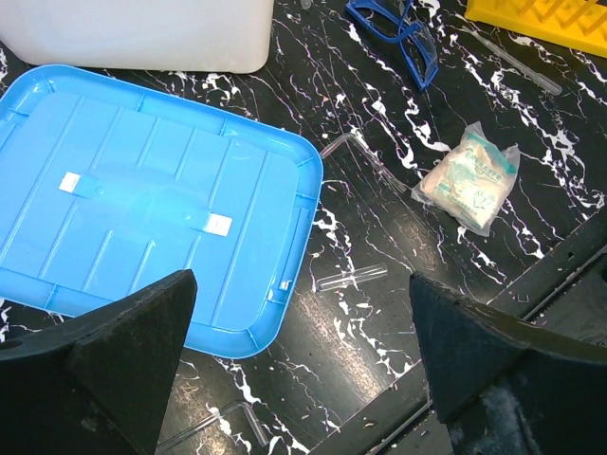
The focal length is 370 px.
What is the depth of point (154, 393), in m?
0.109
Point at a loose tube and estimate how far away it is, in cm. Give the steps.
Pixel: (351, 278)
Opposite edges: (315, 287), (386, 268)
Size in the image = sqrt((386 - 315)^2 + (287 - 268)^2) = 73 px
Real size ≈ 7.8 cm
Distance from the camera = focal length * real size / size in the image = 370 * 7.8 / 73 = 39.5 cm
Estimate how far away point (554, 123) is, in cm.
47.1
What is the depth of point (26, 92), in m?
0.385
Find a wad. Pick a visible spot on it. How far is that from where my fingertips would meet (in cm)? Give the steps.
Where the fingertips would meet: at (300, 279), depth ≈ 14.9 cm
Wad: at (469, 179), depth ≈ 39.9 cm
Forward = object depth - fingertip depth = 39.9 - 14.9 = 25.0 cm
Right of the fingertips ≈ 18.1 cm
Down from the fingertips ≈ -7.5 cm
Total distance = sqrt(forward^2 + right^2 + down^2) = sqrt(25.0^2 + 18.1^2 + (-7.5)^2) = 31.8 cm
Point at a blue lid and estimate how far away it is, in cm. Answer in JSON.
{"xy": [142, 199], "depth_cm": 37.1}
